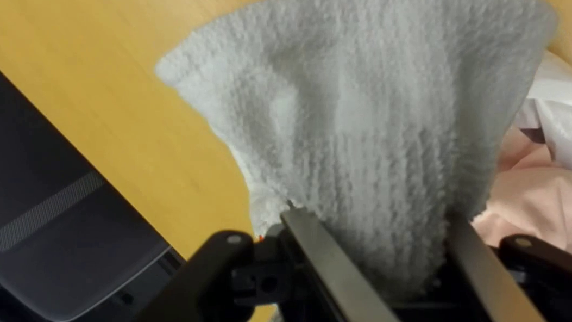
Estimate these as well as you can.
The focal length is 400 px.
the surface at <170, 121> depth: 51.3 cm
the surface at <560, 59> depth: 30.0 cm
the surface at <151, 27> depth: 45.4 cm
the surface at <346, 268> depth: 9.7 cm
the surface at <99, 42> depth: 49.9 cm
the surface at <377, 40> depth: 11.9 cm
